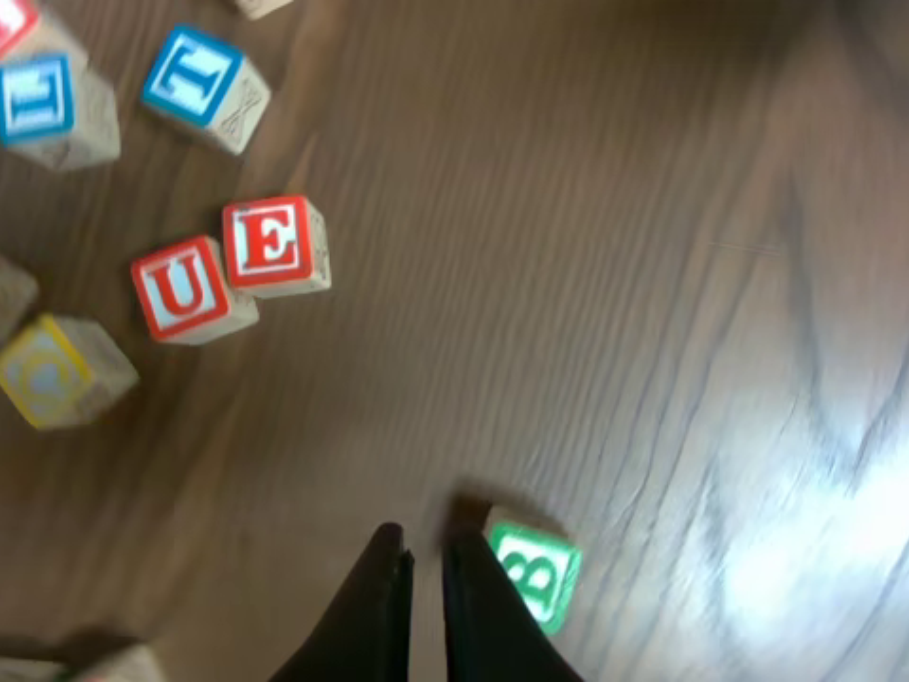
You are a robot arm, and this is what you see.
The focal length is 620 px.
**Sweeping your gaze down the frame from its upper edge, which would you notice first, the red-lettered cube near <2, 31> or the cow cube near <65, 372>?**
the red-lettered cube

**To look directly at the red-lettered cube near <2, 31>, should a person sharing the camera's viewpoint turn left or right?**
left

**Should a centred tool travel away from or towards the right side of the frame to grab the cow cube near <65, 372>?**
away from

